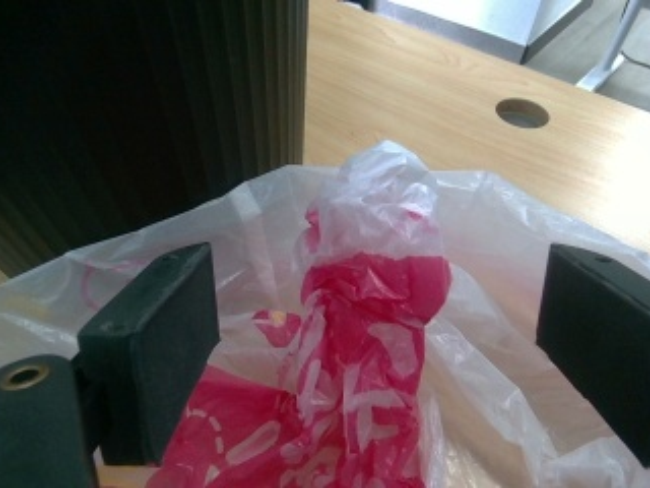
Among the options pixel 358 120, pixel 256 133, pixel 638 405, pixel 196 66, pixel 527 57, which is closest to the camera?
pixel 638 405

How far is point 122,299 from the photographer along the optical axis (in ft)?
0.24

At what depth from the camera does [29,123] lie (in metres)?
0.14

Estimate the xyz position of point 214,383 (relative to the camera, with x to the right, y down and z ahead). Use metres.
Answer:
(-0.048, 0.061, 0.194)

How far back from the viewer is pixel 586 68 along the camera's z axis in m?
1.69

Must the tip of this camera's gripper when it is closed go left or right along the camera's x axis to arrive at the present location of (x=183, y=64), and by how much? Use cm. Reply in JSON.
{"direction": "left", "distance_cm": 6.0}

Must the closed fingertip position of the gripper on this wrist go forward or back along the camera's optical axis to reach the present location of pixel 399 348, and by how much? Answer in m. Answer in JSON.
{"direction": "forward", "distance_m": 0.037}

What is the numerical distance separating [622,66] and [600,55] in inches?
3.92

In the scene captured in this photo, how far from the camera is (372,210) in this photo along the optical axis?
0.13 meters

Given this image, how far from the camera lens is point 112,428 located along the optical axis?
0.07 m

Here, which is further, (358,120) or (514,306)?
(358,120)

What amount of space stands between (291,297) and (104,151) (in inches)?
4.66

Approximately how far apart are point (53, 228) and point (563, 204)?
13.16 inches

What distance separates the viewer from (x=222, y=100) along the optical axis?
0.17m

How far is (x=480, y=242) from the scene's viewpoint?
0.21 m

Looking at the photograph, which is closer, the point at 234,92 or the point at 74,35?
the point at 74,35

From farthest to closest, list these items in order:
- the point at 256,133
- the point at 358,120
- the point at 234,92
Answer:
the point at 358,120
the point at 256,133
the point at 234,92

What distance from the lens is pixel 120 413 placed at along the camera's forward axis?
0.213 ft

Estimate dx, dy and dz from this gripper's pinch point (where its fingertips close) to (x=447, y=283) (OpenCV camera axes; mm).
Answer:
(26, 6, 24)

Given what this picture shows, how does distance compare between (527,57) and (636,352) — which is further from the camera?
(527,57)

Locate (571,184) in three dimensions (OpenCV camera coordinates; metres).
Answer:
(0.200, -0.049, 0.351)

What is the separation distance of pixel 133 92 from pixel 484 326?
7.08 inches

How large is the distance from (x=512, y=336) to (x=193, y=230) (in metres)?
0.17

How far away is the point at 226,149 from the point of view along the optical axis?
0.619 ft

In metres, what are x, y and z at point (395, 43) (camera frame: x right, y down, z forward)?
(0.080, -0.229, 0.501)

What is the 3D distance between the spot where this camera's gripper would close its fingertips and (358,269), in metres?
0.03

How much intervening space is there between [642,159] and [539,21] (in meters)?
1.56
